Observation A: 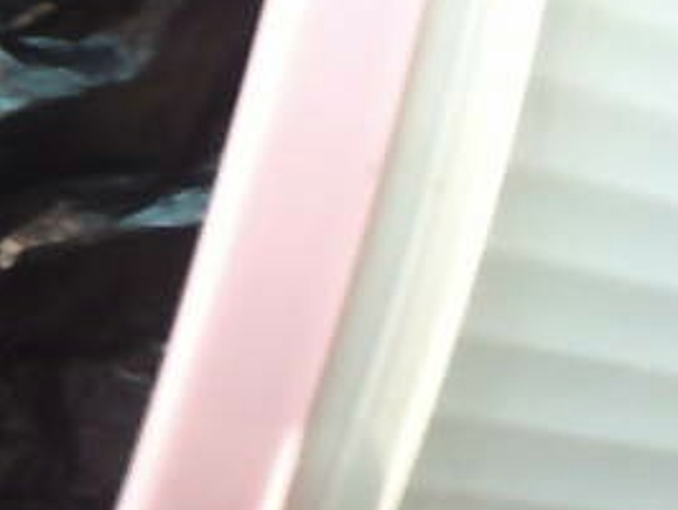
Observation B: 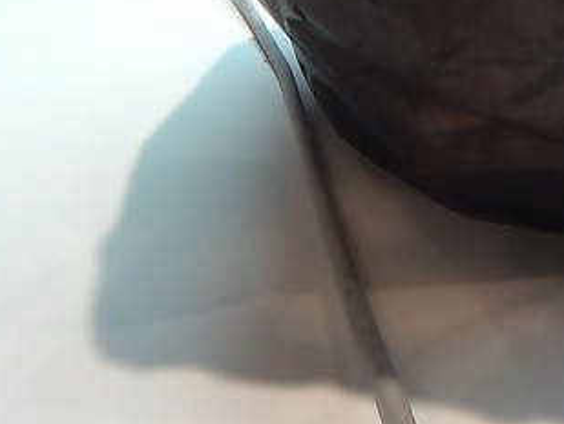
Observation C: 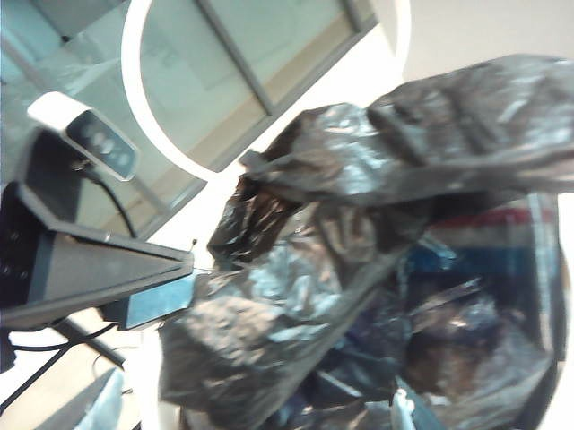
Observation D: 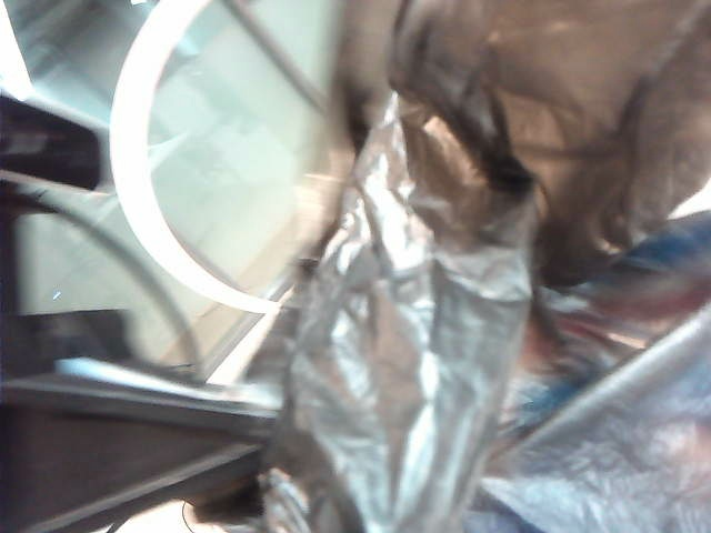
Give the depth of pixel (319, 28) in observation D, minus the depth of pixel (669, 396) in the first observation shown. 258.0 cm
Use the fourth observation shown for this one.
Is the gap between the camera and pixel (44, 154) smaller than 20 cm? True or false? true
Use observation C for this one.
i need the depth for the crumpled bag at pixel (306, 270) 12.5 cm
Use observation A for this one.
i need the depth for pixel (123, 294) 14.4 cm
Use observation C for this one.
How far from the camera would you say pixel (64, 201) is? 22.5 cm
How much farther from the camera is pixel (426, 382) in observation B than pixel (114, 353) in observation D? 10.7 cm
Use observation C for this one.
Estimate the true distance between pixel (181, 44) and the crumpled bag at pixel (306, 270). 278.3 cm
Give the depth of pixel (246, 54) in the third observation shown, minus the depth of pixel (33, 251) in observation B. 250.2 cm
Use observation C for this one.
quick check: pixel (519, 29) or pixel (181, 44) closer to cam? pixel (519, 29)
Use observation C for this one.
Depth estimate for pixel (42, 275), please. 17.2 cm
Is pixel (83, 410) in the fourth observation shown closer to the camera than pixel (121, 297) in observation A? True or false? true
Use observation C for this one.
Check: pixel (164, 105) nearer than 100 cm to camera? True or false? false
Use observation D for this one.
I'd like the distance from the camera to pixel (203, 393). 11.7 cm
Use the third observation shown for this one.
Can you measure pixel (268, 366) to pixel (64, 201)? 17.0 cm
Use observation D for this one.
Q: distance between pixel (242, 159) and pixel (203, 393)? 274.7 cm
